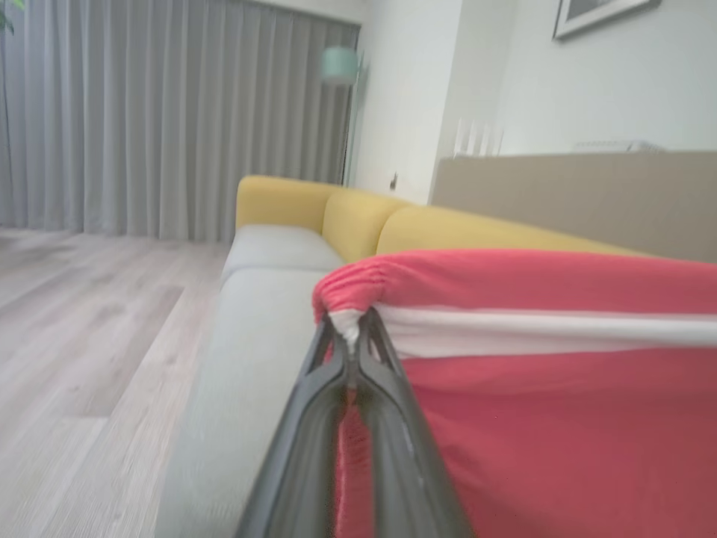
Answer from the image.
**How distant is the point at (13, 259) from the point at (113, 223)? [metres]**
1.09 meters

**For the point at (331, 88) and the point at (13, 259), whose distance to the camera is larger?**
the point at (331, 88)

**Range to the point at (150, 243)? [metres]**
3.09 meters

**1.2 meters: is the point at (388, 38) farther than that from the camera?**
yes

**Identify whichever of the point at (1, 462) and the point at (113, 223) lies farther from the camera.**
the point at (113, 223)

